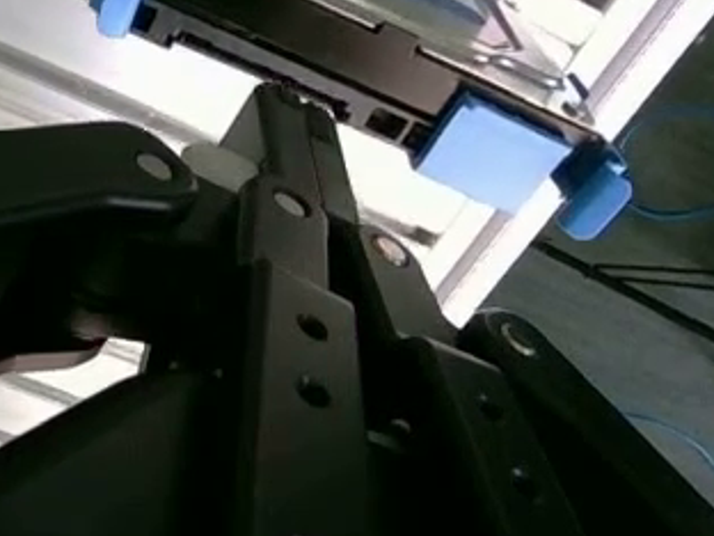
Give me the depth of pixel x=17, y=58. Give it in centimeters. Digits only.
33.0

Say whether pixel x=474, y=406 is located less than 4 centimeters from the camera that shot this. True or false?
false

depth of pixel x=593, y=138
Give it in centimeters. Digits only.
19.9

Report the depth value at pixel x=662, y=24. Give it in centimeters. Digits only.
35.5

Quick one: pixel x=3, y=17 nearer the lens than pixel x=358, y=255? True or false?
false

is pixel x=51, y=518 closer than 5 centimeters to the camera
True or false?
false

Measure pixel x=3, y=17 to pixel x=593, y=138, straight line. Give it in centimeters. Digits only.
22.8

